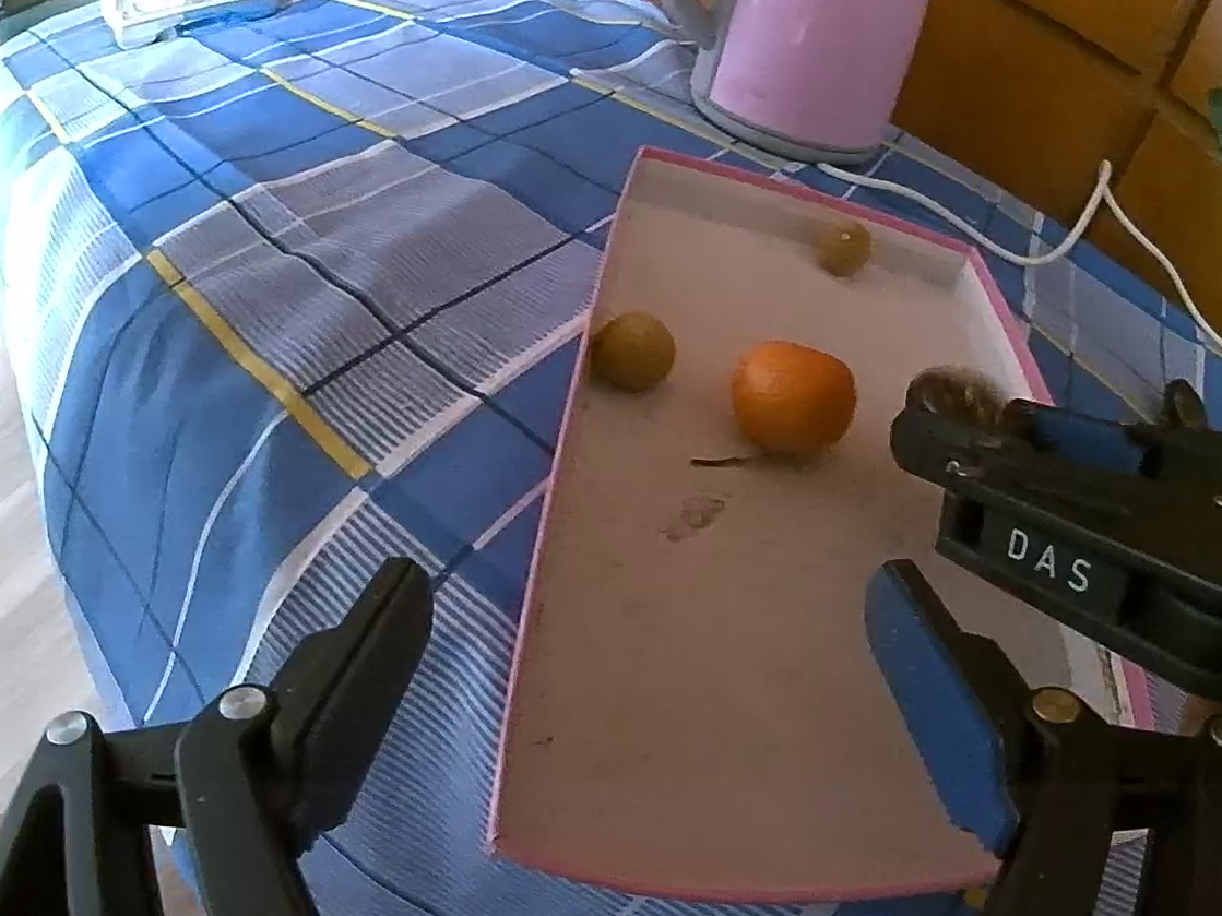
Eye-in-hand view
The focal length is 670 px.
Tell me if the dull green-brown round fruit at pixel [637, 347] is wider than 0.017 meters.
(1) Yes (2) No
(1) Yes
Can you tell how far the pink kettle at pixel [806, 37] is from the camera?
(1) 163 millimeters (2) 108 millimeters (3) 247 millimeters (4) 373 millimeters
(4) 373 millimeters
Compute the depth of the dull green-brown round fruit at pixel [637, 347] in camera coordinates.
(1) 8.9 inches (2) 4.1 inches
(1) 8.9 inches
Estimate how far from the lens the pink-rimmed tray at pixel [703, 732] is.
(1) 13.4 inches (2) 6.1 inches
(2) 6.1 inches
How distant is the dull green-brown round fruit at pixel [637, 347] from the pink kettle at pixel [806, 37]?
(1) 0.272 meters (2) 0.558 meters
(1) 0.272 meters
